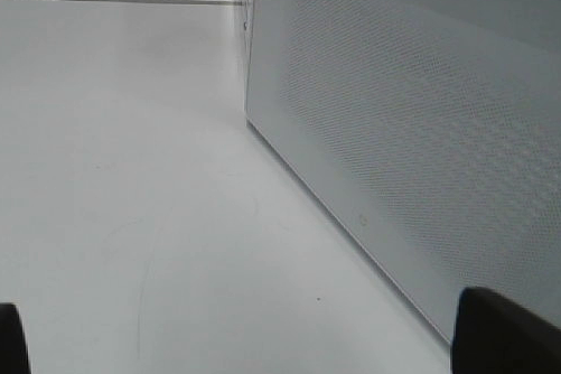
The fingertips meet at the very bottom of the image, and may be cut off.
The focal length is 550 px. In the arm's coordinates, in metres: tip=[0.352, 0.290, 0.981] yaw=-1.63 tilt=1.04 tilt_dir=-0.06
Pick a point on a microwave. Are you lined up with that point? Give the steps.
Microwave: pixel (423, 141)
Where the gripper would land if it went straight down: below the picture
Error right in the picture ≈ 0.115 m
Error up in the picture ≈ 0.198 m
Picture right, in the arm's axes = (cos(yaw), sin(yaw)) = (cos(-1.63), sin(-1.63)) = (-0.059, -0.998)
Picture up, in the arm's axes = (-sin(yaw), cos(yaw)) = (0.998, -0.059)
Move = error right × picture right + error up × picture up = 0.115 × (-0.059, -0.998) + 0.198 × (0.998, -0.059) = (0.191, -0.126) m
Target = tip + move = (0.352, 0.290) + (0.191, -0.126) = (0.543, 0.164) m
Length of the move = √(0.191² + (-0.126)²) = 0.229 m
Lined up (within 0.02 m)? 0.229 ≥ 0.02, so no
